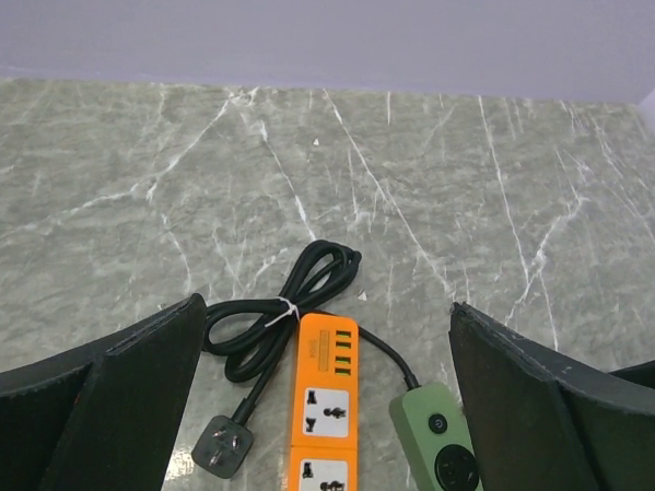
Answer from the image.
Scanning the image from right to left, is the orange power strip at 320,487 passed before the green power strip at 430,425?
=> No.
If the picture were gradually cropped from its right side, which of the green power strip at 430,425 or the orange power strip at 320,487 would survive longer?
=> The orange power strip.
